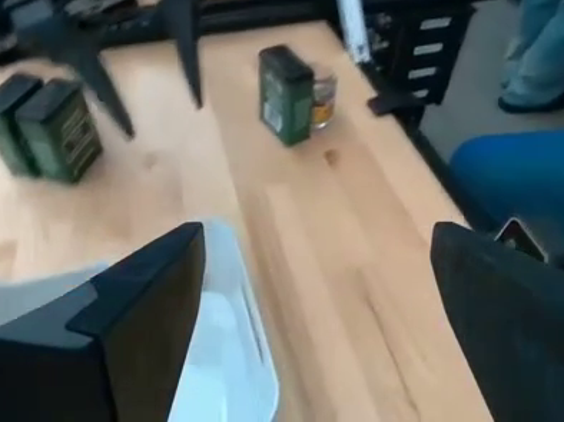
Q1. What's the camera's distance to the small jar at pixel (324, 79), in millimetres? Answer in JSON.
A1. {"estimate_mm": 448}

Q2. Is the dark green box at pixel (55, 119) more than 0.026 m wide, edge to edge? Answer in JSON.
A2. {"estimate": true}

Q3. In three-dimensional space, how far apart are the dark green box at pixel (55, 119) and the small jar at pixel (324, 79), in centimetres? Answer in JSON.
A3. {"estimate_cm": 24.2}

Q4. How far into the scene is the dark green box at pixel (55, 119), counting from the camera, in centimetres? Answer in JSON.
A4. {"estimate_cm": 37.8}

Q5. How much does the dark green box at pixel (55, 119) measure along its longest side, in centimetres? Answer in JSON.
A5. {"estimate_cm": 8.3}

